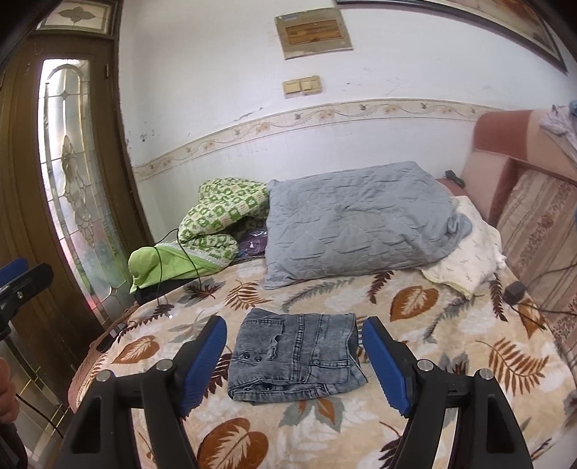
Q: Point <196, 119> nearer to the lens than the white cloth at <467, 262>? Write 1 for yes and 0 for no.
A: 0
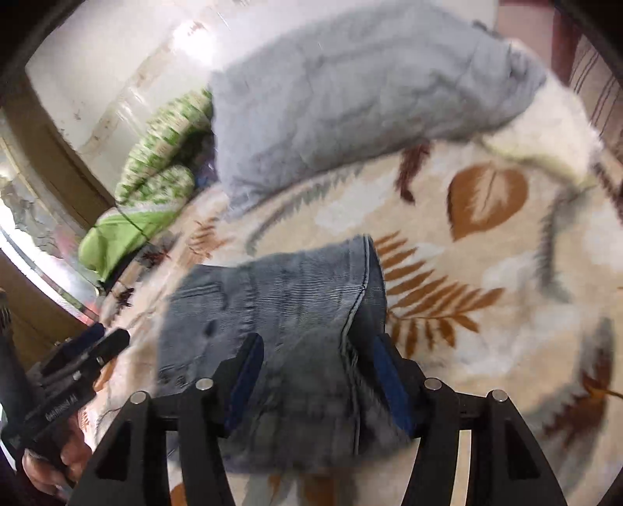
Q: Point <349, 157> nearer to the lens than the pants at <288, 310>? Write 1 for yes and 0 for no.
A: 0
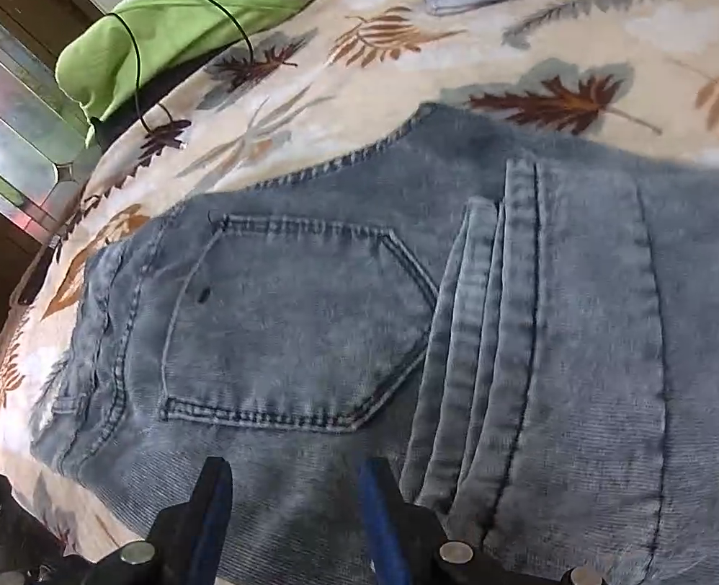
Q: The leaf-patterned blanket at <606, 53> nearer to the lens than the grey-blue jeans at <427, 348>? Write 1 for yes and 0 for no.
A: 0
